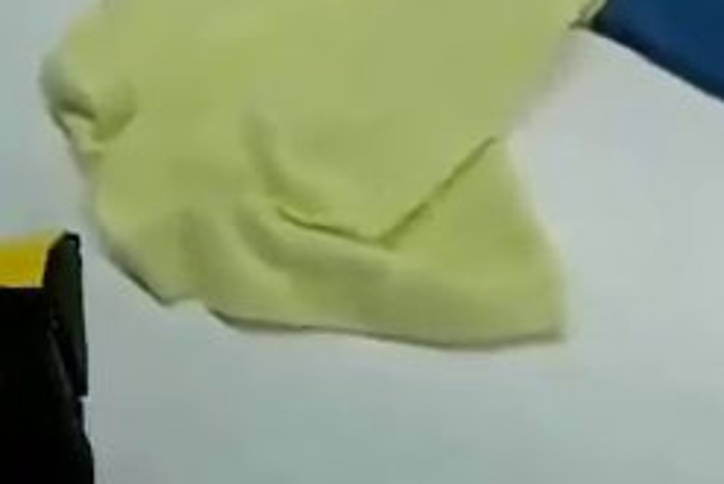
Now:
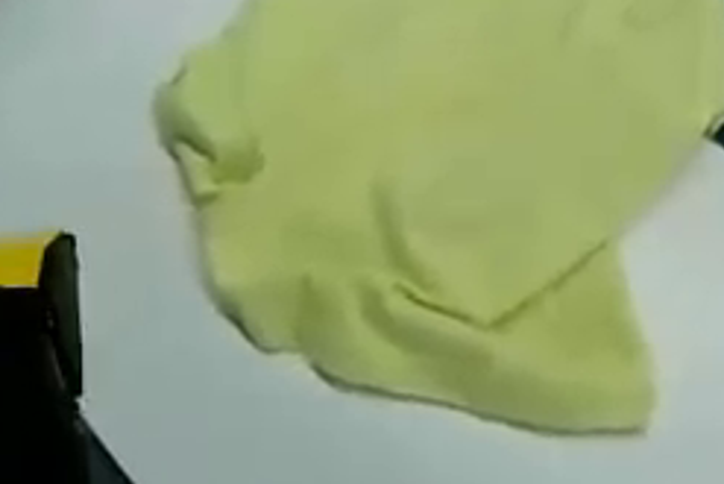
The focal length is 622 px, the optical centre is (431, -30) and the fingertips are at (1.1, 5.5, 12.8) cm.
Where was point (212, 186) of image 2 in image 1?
[95, 144]
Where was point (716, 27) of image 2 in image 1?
out of view
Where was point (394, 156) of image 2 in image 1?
[263, 89]
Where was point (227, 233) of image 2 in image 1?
[111, 187]
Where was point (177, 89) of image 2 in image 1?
[61, 57]
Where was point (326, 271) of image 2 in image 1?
[204, 204]
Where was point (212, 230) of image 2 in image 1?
[99, 187]
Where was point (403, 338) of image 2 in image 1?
[291, 265]
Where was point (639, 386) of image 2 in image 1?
[547, 281]
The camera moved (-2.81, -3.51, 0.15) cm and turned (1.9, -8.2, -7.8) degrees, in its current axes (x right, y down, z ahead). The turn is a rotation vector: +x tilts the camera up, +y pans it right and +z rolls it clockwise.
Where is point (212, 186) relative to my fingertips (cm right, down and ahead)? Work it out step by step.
Same point in image 1: (95, 144)
Lens distortion: large, but it mostly cancels out here
Corrected for the turn = (95, 144) rotated by (-1.9, 8.2, 7.8) degrees = (180, 115)
Parallax in y = 115 − 186 = -71 px
Pixels from centre = 115 − (-30) = 145 px
Depth = (focal length × move down − pixels from centre × move ahead) / parallax = (622 × (-3.51) − 145 × 0.15) / (-71) = (-2183.22 − 21.75) / (-71) = -2204.97 / (-71) = 31.1 cm
Right of the camera ≈ -11.9 cm
Down from the camera ≈ 11.8 cm
Offset = (right, down, depth) − fingertips = (-11.9, 11.8, 31.1) − (1.1, 5.5, 12.8) = (-13.0, 6.3, 18.3) cm
Is that point where the fingertips would close? no
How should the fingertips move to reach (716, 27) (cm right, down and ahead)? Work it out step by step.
Same point in image 1: out of view, so can't triangulate
Depth by eye ≈ 33.7 cm
Right of the camera ≈ 16.7 cm
Down from the camera ≈ 3.4 cm
Offset = (right, down, depth) − fingertips = (16.7, 3.4, 33.7) − (1.1, 5.5, 12.8) = (15.6, -2.1, 20.9) cm
Is that point where the fingertips would close? no
